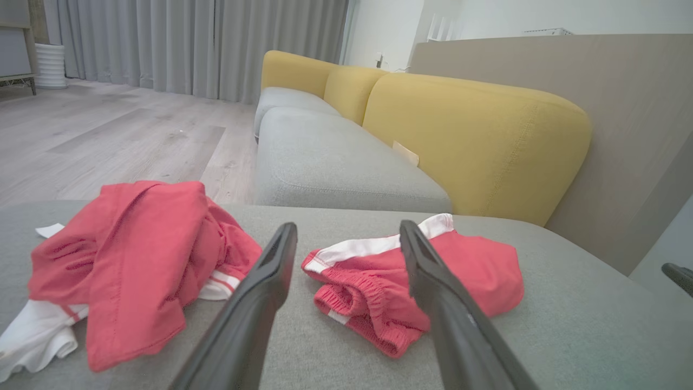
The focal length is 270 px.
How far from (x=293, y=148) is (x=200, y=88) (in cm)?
313.9

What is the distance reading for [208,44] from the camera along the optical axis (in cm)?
299.1

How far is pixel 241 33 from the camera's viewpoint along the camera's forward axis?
10.008 feet

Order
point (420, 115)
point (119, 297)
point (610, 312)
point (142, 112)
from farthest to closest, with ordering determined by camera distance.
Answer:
1. point (142, 112)
2. point (420, 115)
3. point (610, 312)
4. point (119, 297)

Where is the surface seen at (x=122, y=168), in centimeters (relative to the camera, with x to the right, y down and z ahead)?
(-106.3, -18.6, 121.0)

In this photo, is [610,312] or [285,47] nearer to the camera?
[610,312]

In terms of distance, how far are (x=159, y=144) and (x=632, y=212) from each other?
6.941ft

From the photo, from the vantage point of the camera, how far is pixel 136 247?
0.633 feet

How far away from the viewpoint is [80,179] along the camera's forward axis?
3.432 ft

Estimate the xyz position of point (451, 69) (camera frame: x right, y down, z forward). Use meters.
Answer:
(0.563, -0.748, 1.409)

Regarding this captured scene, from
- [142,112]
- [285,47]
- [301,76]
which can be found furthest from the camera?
[285,47]

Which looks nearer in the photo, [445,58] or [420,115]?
[420,115]

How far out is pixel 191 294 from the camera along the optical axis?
21.4 centimetres

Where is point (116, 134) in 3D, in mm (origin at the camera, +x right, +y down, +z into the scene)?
(-1414, -447, 1564)

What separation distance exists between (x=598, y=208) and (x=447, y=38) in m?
1.554

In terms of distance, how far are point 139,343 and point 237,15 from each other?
3.794 metres

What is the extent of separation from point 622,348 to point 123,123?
2.504 meters

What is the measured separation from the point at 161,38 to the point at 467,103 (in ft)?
11.590

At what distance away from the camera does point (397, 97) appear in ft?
4.247

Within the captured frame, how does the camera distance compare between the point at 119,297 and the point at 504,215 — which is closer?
the point at 119,297

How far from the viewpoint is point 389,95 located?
1.376 metres

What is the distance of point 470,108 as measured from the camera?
0.839 metres

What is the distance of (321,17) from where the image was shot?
10.488ft
